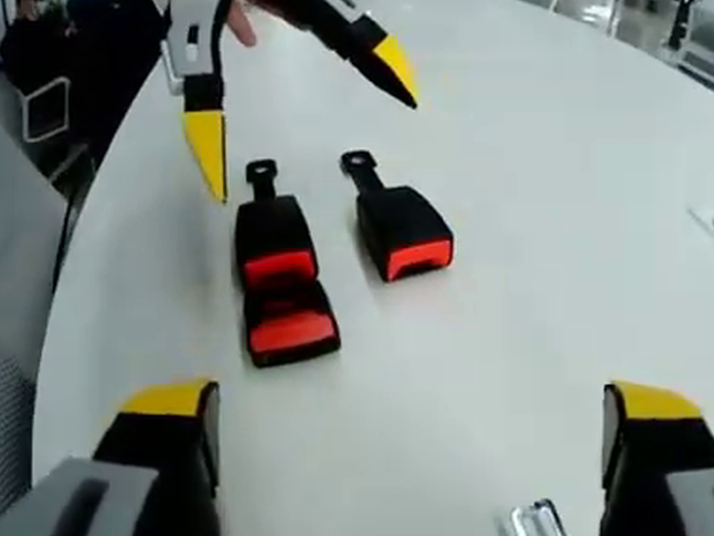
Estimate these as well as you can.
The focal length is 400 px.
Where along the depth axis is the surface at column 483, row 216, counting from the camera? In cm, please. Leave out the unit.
30.6
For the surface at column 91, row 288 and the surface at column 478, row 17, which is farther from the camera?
surface at column 478, row 17
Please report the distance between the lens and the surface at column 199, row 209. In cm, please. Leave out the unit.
31.6
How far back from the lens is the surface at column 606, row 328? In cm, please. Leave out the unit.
22.6
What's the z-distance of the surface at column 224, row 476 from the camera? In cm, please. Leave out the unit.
17.6
